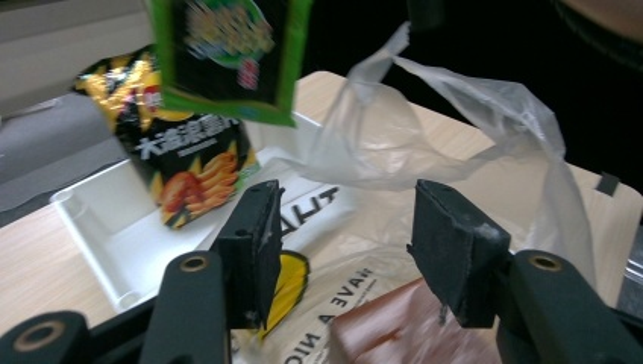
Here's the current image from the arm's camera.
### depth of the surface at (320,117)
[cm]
60.8 cm

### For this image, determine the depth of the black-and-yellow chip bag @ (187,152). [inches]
14.1 in

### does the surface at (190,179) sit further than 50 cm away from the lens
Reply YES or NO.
NO

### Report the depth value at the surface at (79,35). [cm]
127.3 cm

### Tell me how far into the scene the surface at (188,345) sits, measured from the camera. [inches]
1.9 in

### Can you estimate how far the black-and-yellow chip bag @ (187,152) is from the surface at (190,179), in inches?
1.3 in

